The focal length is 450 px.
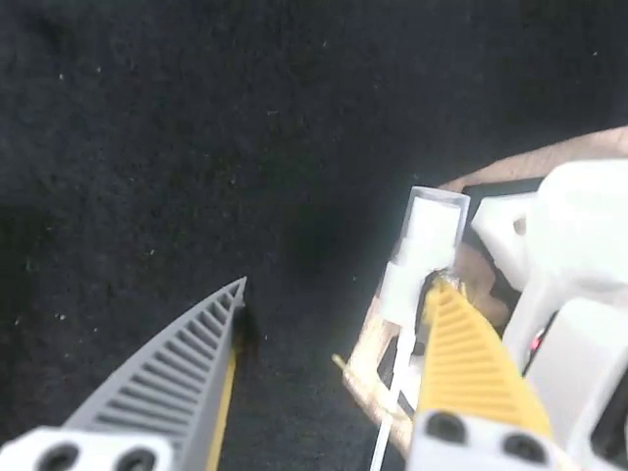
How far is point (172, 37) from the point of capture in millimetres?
136

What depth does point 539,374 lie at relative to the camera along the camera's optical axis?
11.2 cm

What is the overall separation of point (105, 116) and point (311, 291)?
85mm

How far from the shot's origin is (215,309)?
115mm

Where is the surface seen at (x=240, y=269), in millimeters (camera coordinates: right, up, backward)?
(-20, -13, -144)

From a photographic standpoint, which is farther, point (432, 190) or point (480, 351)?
point (432, 190)

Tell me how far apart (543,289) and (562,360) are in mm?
21

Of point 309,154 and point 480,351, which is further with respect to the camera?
point 309,154

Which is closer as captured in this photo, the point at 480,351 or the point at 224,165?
the point at 480,351

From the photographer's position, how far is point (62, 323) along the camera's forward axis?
14.5 centimetres

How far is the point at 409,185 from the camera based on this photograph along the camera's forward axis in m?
0.142

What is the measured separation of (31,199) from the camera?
0.462ft

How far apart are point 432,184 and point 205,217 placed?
0.073 meters

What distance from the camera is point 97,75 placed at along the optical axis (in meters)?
0.137

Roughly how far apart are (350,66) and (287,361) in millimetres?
97

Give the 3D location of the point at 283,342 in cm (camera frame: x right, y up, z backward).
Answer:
(-0.7, -3.7, -14.8)

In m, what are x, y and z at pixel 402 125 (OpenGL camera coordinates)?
(0.031, 0.033, -0.140)

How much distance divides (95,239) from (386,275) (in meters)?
0.093

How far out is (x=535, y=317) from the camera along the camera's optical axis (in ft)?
0.397

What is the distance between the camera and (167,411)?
0.083 metres
